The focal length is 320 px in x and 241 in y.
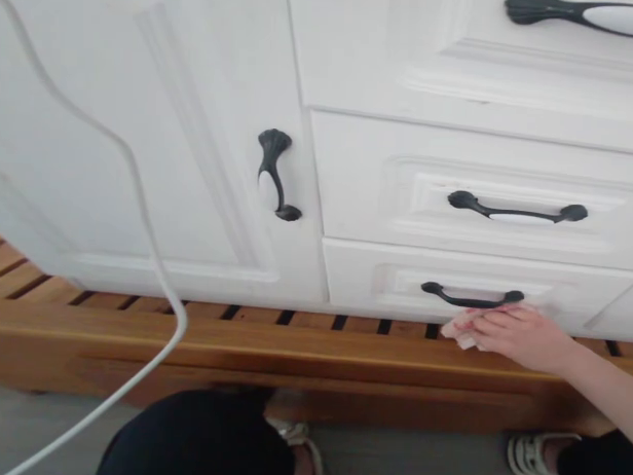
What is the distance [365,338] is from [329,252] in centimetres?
26.8

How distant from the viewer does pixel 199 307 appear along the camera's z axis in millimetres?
706

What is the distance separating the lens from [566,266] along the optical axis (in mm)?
332

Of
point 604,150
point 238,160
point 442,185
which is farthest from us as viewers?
point 238,160

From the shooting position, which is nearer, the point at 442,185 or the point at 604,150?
the point at 604,150

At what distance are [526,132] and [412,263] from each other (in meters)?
0.265

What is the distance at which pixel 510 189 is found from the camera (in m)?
0.254

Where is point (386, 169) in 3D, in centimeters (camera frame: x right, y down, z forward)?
(5.6, -7.8, 28.3)

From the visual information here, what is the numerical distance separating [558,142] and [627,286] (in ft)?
1.038

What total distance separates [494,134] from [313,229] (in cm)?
25.4

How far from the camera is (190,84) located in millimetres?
275

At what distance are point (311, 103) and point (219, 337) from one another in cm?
54.3

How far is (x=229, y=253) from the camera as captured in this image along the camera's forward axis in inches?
19.80

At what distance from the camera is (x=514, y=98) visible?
0.171 m

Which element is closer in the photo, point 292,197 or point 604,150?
point 604,150

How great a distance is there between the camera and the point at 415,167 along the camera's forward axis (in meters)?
0.268

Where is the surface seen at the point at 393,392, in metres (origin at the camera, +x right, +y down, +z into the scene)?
(0.142, 0.362, 0.650)

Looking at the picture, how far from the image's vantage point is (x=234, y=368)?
67.7 centimetres

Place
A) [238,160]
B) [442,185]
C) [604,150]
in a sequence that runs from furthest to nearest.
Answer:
[238,160]
[442,185]
[604,150]

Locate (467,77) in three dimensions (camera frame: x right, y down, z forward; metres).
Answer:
(0.088, -0.137, 0.171)

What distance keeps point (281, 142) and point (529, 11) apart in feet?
0.743

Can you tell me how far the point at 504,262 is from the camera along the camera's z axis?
14.06 inches
